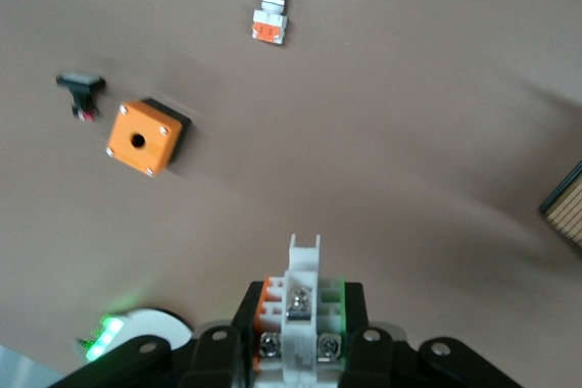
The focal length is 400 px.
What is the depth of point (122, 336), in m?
0.651
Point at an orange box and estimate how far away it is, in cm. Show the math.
Location: (148, 130)
Edge pixels: (129, 166), (161, 103)
Size in the image = √((161 − 129)² + (166 − 103)²) = 71 px
True size ≈ 9.9 cm
Distance from the camera = focal length × true size ÷ size in the image = 400 × 9.9 ÷ 71 = 55.8 cm
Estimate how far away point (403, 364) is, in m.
0.111
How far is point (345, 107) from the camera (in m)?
0.541
